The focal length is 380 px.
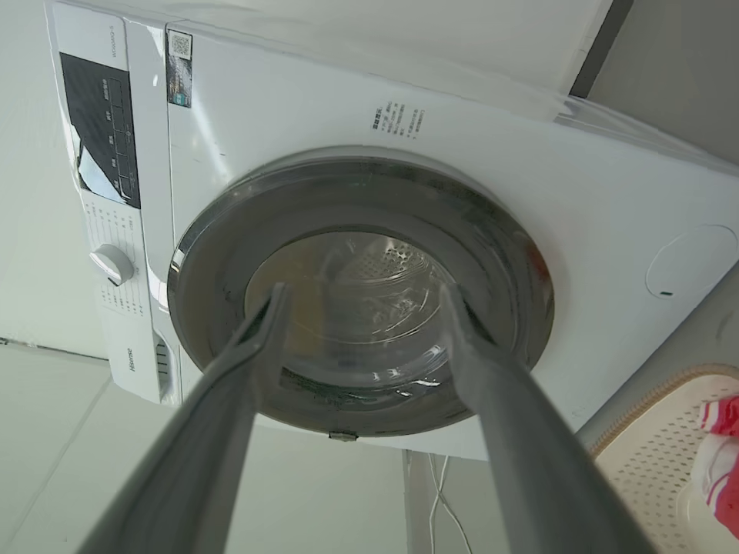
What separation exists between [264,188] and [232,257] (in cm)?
11.0

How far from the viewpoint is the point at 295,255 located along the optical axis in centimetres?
49.6

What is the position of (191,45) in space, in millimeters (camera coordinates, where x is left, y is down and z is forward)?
(161, -209, 335)

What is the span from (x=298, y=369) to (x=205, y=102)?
0.407 meters

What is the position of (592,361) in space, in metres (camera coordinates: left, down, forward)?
(-0.335, 0.127, 0.581)

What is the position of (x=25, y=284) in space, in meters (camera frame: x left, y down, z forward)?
(1.195, 0.026, 1.262)

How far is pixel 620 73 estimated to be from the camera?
2.615 feet

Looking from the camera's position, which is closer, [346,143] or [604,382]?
[346,143]

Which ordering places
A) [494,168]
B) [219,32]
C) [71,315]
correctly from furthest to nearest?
1. [71,315]
2. [494,168]
3. [219,32]

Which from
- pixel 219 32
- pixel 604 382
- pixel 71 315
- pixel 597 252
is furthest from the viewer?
pixel 71 315

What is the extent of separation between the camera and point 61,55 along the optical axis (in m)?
0.345

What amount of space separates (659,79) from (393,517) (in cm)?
139.7

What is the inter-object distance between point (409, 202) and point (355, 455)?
1285 millimetres

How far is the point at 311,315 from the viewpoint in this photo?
1.934ft

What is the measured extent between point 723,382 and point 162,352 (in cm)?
72.3

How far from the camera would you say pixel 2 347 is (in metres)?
1.400

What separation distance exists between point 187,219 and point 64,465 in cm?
121.2

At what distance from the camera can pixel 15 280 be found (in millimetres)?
1255

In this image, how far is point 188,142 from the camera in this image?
389mm

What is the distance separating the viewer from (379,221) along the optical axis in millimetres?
406

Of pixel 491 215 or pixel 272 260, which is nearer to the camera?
pixel 491 215

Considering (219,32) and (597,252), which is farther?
(597,252)

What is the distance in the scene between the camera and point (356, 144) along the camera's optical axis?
38.9 cm
